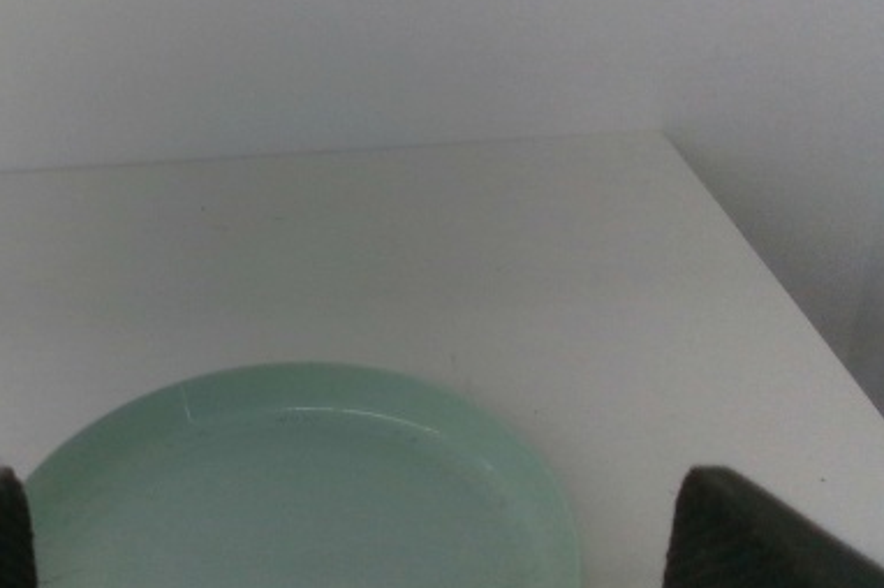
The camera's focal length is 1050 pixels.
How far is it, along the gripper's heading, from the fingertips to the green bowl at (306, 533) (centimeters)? 20.7
